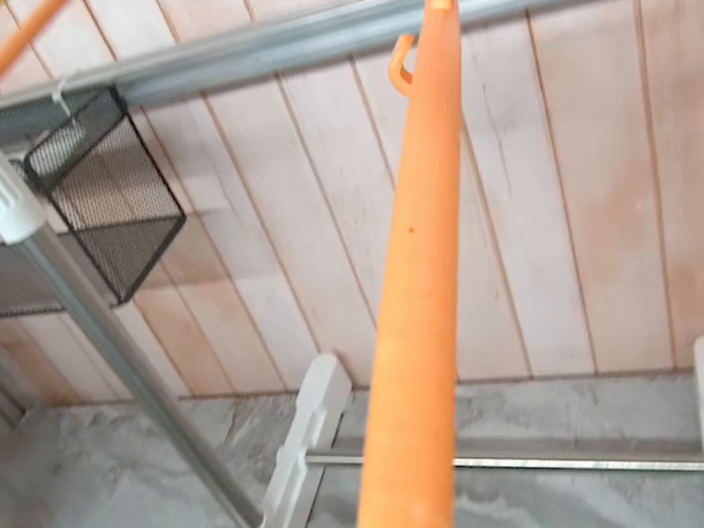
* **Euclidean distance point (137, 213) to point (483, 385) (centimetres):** 40
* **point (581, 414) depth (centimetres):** 60
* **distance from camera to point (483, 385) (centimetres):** 68
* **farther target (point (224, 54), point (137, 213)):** point (137, 213)
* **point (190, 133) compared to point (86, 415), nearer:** point (190, 133)
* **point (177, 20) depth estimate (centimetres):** 56
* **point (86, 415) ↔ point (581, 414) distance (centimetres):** 63
